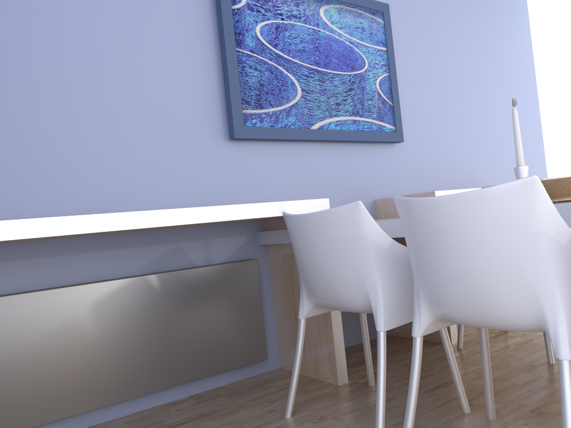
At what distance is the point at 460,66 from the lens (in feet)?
12.2

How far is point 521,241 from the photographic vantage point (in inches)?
45.8

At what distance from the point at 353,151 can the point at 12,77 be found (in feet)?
6.03

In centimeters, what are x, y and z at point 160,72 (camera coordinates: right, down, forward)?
(-59, -66, 233)

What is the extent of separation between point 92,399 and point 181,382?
0.38 m

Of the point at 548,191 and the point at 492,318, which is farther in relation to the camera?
the point at 548,191

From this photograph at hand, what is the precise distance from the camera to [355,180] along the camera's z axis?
3.00 meters

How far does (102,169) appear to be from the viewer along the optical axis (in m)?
2.14

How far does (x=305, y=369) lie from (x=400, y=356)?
518mm

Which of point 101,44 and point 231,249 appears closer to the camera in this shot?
point 101,44

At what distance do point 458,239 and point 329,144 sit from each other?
67.9 inches

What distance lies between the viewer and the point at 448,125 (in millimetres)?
3582

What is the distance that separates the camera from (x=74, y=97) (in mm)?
2093

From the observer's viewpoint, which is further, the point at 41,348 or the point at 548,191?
the point at 41,348

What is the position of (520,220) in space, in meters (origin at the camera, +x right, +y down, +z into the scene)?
(0.55, 0.01, 1.16)

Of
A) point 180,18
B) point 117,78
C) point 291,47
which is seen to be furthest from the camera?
point 291,47

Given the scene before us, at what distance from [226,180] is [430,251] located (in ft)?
4.45

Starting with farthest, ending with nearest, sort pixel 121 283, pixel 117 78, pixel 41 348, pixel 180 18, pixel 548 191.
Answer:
1. pixel 180 18
2. pixel 117 78
3. pixel 121 283
4. pixel 41 348
5. pixel 548 191

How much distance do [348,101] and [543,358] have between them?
1.69 metres

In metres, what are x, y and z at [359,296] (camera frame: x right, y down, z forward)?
(0.25, 0.28, 1.67)

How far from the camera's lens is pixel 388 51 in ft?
10.4

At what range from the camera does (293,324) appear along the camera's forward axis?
2454 millimetres

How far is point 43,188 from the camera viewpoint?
200cm
